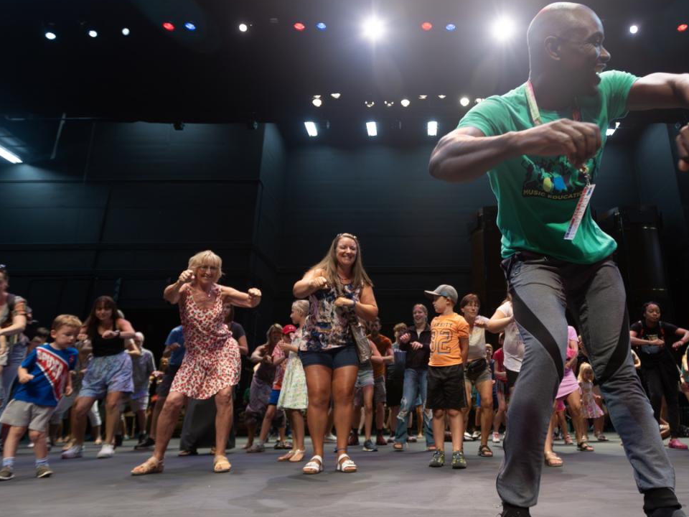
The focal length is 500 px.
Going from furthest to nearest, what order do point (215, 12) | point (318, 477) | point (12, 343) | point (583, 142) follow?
1. point (215, 12)
2. point (12, 343)
3. point (318, 477)
4. point (583, 142)

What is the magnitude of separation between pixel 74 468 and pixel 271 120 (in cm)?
608

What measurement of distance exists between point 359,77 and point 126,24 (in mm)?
3500

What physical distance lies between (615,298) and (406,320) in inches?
492

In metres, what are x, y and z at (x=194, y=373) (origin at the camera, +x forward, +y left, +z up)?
(4.54, 1.19, -0.95)

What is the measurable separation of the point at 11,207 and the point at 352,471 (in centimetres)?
1417

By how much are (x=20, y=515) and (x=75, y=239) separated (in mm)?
12908

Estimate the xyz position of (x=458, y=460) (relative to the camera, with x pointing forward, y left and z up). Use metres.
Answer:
(4.43, -1.04, -1.80)

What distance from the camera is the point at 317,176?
1573 centimetres

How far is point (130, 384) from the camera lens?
6.58m

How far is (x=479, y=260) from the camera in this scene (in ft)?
41.6

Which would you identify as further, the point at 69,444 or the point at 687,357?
the point at 69,444

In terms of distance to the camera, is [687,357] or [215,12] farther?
[215,12]

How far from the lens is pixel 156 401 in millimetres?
7541

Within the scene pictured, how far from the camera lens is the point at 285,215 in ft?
50.7

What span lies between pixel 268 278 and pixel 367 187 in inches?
159

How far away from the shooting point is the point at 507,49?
7635 millimetres

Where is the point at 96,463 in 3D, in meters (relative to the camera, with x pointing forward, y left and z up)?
(5.69, 2.41, -2.05)

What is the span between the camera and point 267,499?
304 centimetres

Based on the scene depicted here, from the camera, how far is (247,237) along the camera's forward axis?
1342cm

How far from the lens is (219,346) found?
464 cm

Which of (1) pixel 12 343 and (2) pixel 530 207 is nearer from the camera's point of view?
(2) pixel 530 207

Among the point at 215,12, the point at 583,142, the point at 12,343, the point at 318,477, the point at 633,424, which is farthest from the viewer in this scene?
the point at 215,12
